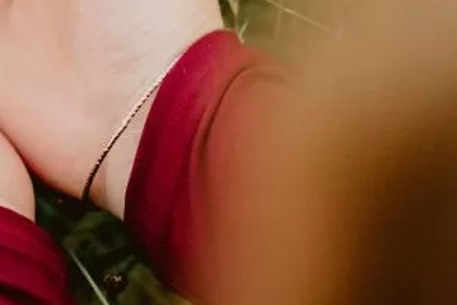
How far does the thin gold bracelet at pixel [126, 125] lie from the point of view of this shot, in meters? 0.549
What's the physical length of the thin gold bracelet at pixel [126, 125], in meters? 0.061
